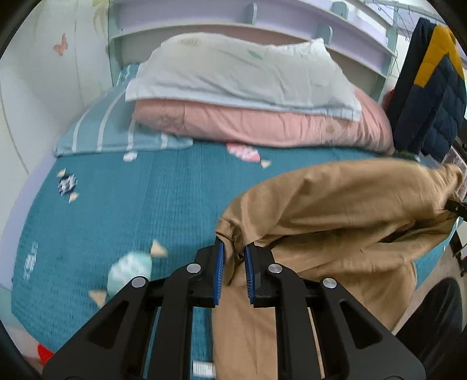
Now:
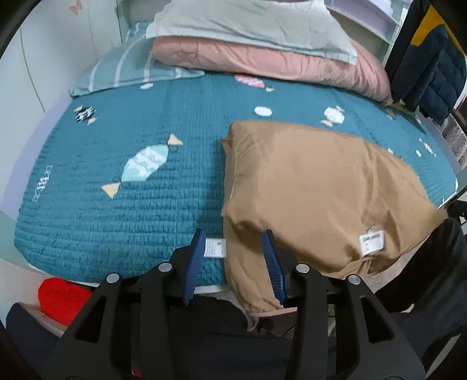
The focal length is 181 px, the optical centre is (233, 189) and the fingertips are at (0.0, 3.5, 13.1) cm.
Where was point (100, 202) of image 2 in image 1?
[89, 308]
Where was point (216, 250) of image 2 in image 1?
[206, 371]
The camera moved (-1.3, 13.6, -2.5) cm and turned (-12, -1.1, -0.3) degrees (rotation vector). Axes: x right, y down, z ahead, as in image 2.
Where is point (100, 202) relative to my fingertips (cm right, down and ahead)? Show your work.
Match in image 1: (89, 308)
Lens distortion: too large to triangulate
Estimated depth ≈ 24.2 cm
Right of the camera ≈ -22.4 cm
Down from the camera ≈ 2.1 cm
Offset = (right, down, depth) − fingertips = (-22.4, 2.1, 24.2) − (0.0, 3.5, 13.1) = (-22.4, -1.4, 11.1) cm
Between the fingers? no
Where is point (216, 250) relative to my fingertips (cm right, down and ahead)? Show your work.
Match in image 1: (206, 371)
Lens distortion: too large to triangulate
Estimated depth ≈ 22.4 cm
Right of the camera ≈ -2.2 cm
Down from the camera ≈ 7.9 cm
Offset = (right, down, depth) − fingertips = (-2.2, 7.9, 22.4) − (0.0, 3.5, 13.1) = (-2.2, 4.4, 9.3) cm
Between the fingers? no
